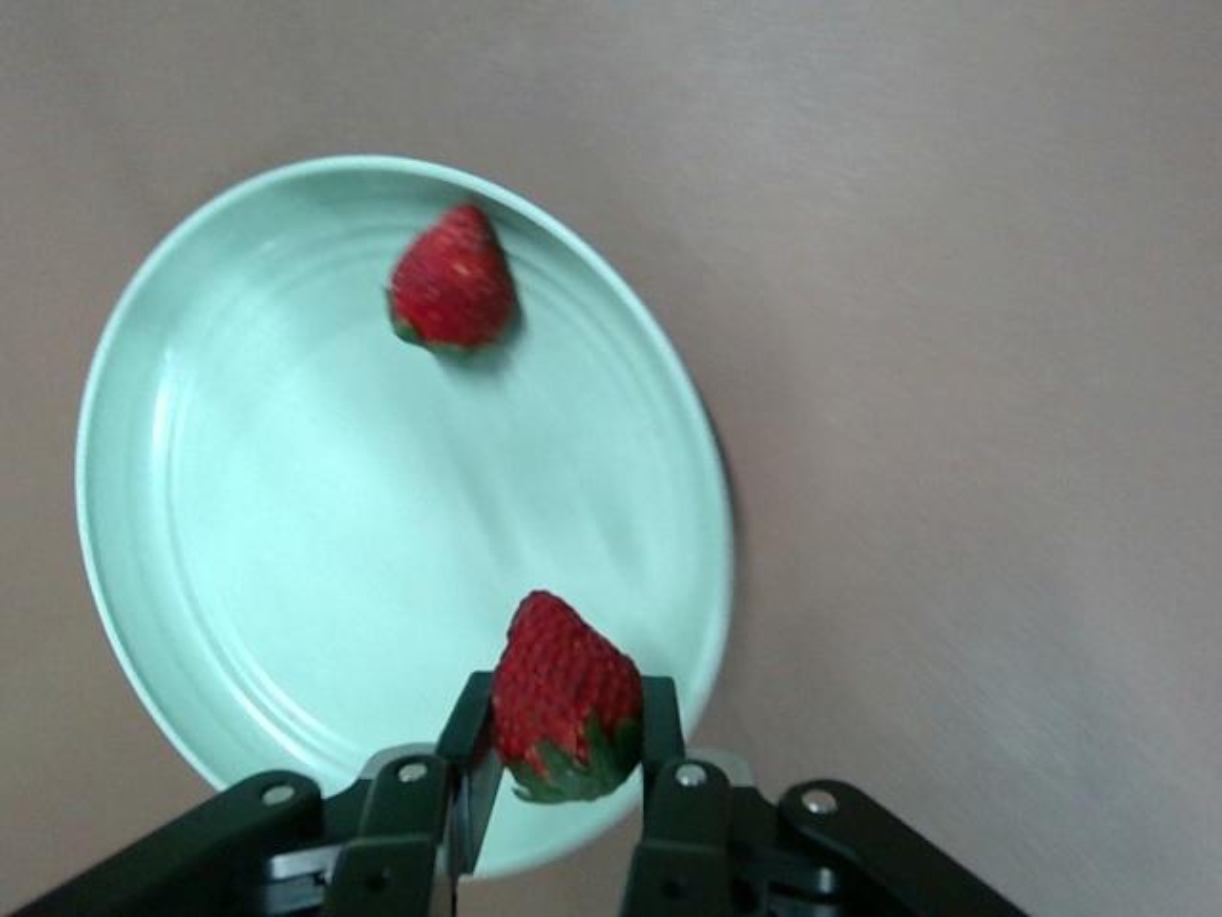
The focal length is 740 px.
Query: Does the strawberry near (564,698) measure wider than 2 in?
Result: nope
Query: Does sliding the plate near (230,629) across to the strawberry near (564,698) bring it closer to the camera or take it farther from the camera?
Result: closer
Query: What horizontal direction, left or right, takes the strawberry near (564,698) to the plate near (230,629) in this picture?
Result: left
